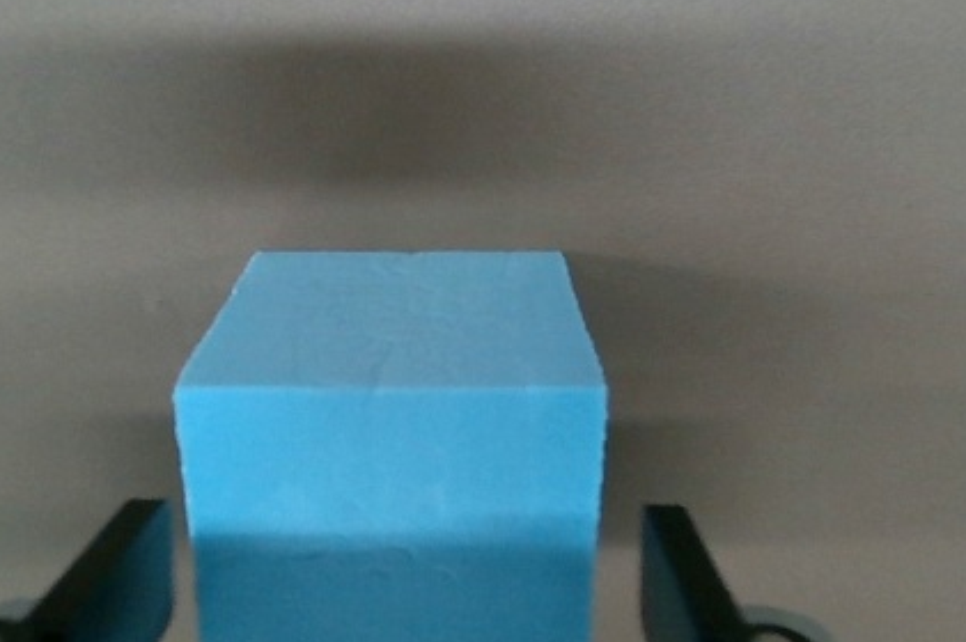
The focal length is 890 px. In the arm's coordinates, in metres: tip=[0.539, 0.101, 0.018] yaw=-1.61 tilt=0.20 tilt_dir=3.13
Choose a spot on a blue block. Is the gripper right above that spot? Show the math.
Blue block: at (393, 411)
Spot straight below the gripper: (407, 529)
Error right in the image ≈ 0.001 m
Error up in the image ≈ 0.043 m
Image right, in the arm's axes = (cos(yaw), sin(yaw)) = (cos(-1.61), sin(-1.61)) = (-0.039, -0.999)
Image up, in the arm's axes = (-sin(yaw), cos(yaw)) = (0.999, -0.039)
Move = error right · image right + error up · image up = 0.001 · (-0.039, -0.999) + 0.043 · (0.999, -0.039) = (0.043, -0.003) m
Target = tip + move = (0.539, 0.101) + (0.043, -0.003) = (0.582, 0.098) m
Length of the move = √(0.043² + (-0.003)²) = 0.043 m
Lined up (within 0.02 m)? 0.043 ≥ 0.02, so no
